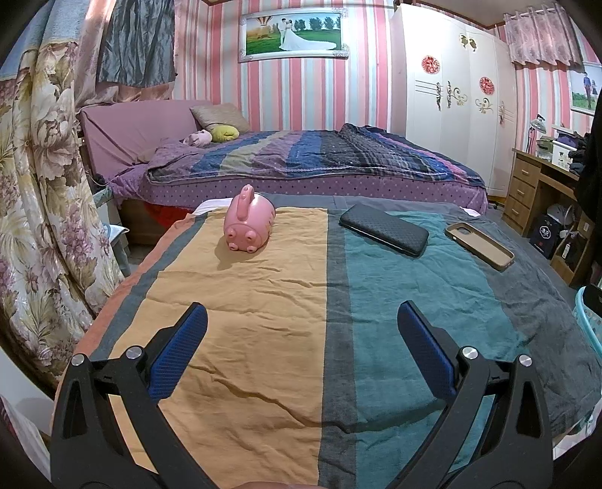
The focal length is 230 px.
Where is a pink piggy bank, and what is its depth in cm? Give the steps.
Position in the image: (248, 223)
Edge pixels: (239, 250), (258, 194)
Span in pixels = √((258 − 239)² + (250 − 194)²) = 59 px
Actual span ≈ 8.8 cm
Depth = focal length × actual span ÷ span in pixels = 230 × 8.8 ÷ 59 = 34.3 cm
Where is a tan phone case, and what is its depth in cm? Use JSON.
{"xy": [480, 246], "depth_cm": 33.0}
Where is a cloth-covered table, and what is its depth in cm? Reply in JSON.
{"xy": [241, 339], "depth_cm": 20.4}
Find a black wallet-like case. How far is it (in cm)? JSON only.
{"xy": [384, 230], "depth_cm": 36.7}
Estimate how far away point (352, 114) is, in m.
2.420
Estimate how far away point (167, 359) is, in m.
0.065
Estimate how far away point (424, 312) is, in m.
0.230
